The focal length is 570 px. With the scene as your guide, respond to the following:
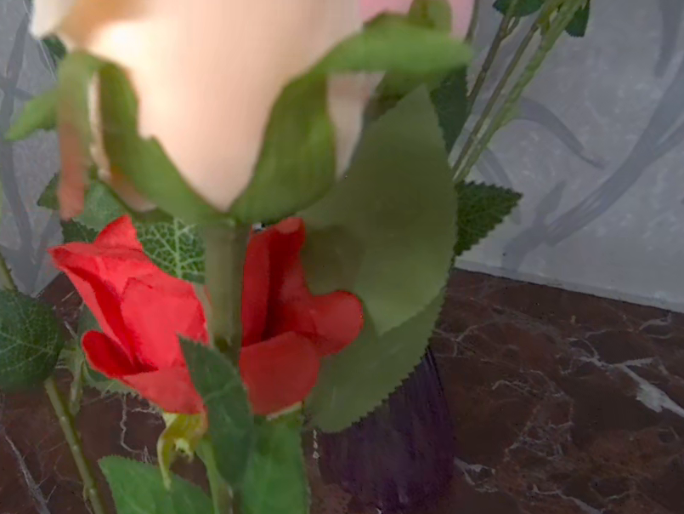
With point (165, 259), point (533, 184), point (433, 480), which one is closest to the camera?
point (165, 259)

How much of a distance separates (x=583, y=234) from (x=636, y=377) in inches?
5.51

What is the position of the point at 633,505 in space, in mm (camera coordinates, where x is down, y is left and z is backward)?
(168, -201, -491)

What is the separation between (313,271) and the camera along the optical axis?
0.552ft

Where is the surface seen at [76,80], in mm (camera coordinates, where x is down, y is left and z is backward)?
(-20, 31, -62)

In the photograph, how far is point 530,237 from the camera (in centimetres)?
67.2

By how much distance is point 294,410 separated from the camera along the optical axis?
0.173m

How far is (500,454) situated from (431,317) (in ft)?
1.210

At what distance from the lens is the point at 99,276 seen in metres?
0.151

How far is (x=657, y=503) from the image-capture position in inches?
19.38

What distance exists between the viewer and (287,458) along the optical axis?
0.171 metres

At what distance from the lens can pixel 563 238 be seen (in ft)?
2.161

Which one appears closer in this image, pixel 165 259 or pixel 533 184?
pixel 165 259

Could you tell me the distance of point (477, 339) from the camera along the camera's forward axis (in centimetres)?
61.0

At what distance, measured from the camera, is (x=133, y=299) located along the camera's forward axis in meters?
0.137

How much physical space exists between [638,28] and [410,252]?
17.70 inches

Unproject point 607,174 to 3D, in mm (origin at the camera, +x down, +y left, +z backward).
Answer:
(-73, -231, -604)

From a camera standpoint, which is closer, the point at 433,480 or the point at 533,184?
the point at 433,480

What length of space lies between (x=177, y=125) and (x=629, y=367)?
0.584 meters

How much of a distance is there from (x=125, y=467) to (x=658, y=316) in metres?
0.554

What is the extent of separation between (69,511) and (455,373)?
0.378 metres

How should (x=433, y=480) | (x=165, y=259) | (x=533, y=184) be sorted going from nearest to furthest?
(x=165, y=259), (x=433, y=480), (x=533, y=184)
